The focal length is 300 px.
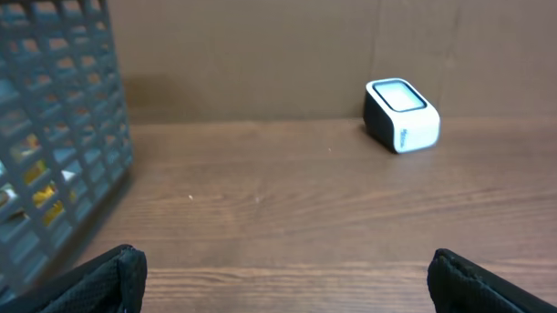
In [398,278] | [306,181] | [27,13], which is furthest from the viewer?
[306,181]

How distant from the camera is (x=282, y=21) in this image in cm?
54.3

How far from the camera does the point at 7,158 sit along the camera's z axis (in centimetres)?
21.5

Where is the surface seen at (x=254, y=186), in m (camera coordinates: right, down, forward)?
(-0.034, 0.042, 0.422)

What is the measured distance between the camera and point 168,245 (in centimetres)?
33.0

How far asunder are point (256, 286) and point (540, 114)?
0.682 meters

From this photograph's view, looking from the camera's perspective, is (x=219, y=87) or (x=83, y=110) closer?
(x=83, y=110)

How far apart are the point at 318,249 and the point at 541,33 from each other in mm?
588

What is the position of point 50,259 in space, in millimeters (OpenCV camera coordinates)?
(-201, 91, 261)

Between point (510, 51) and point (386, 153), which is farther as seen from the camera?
point (510, 51)

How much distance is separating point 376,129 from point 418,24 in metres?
0.212

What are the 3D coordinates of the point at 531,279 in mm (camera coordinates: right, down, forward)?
(238, 116, 271)

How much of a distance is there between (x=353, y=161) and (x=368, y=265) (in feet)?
0.663

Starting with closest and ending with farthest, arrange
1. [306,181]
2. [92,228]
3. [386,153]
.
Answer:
1. [92,228]
2. [306,181]
3. [386,153]

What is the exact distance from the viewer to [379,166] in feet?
1.487

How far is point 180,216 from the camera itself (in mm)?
373

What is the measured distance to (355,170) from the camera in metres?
0.446

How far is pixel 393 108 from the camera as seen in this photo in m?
0.476

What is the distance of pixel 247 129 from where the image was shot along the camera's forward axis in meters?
0.594

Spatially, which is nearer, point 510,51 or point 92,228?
point 92,228

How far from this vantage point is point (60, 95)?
0.877ft

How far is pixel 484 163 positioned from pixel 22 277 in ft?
1.862
